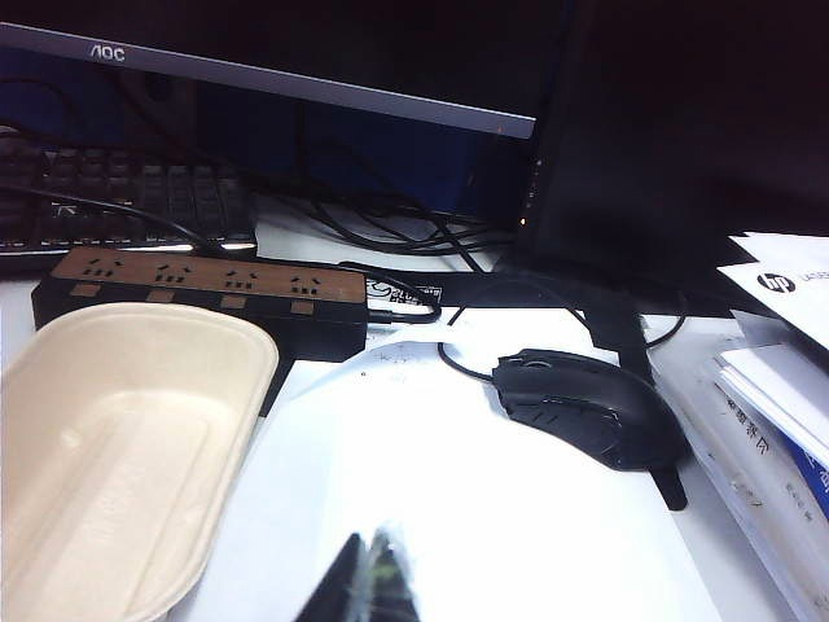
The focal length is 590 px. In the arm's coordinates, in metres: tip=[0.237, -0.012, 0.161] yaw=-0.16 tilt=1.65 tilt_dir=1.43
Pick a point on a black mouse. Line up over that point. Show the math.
Black mouse: pixel (590, 407)
Where the gripper would land: below the picture
Error right in the picture: about 0.121 m
Error up in the picture: about 0.215 m
Picture right, in the arm's axes = (cos(yaw), sin(yaw)) = (cos(-0.16), sin(-0.16)) = (0.987, -0.159)
Picture up, in the arm's axes = (-sin(yaw), cos(yaw)) = (0.159, 0.987)
Move = error right * picture right + error up * picture up = 0.121 * (0.987, -0.159) + 0.215 * (0.159, 0.987) = (0.154, 0.193) m
Target = tip + move = (0.237, -0.012) + (0.154, 0.193) = (0.391, 0.181) m
Distance to move = sqrt(0.154^2 + 0.193^2) = 0.247 m
Lined up to begin with (within 0.02 m)? 0.247 >= 0.02, so no
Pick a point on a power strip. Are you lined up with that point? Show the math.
Power strip: pixel (209, 288)
Where the gripper would land: below the picture
Error right in the picture: about -0.118 m
Error up in the picture: about 0.268 m
Picture right, in the arm's axes = (cos(yaw), sin(yaw)) = (cos(-0.16), sin(-0.16)) = (0.987, -0.159)
Picture up, in the arm's axes = (-sin(yaw), cos(yaw)) = (0.159, 0.987)
Move = error right * picture right + error up * picture up = -0.118 * (0.987, -0.159) + 0.268 * (0.159, 0.987) = (-0.074, 0.283) m
Target = tip + move = (0.237, -0.012) + (-0.074, 0.283) = (0.163, 0.271) m
Distance to move = sqrt((-0.074)^2 + 0.283^2) = 0.293 m
Lined up (within 0.02 m)? 0.293 >= 0.02, so no
